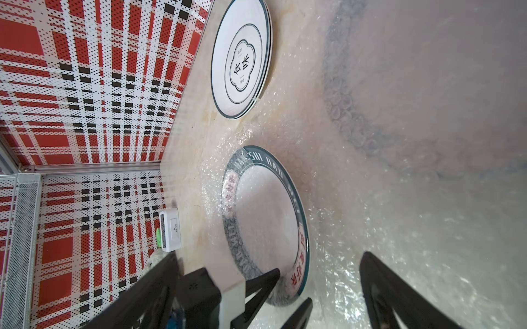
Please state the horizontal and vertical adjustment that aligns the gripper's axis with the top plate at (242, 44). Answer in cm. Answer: You'd move 3.9 centimetres to the left and 11.5 centimetres up.
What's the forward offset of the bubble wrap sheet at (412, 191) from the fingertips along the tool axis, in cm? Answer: Approximately 5.9 centimetres.
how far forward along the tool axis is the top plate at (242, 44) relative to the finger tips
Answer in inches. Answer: Roughly 11.4 inches ahead of the tips.
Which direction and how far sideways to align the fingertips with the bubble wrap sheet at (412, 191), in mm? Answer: Roughly 116 millimetres to the right.
